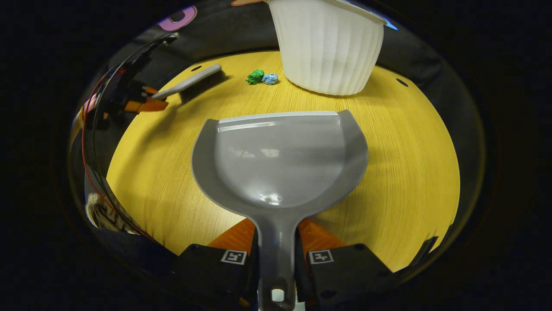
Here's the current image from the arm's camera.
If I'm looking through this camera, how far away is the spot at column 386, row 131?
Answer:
~16.3 cm
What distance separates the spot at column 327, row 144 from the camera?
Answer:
~16.2 cm
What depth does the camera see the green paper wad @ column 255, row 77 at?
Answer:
~22.5 cm
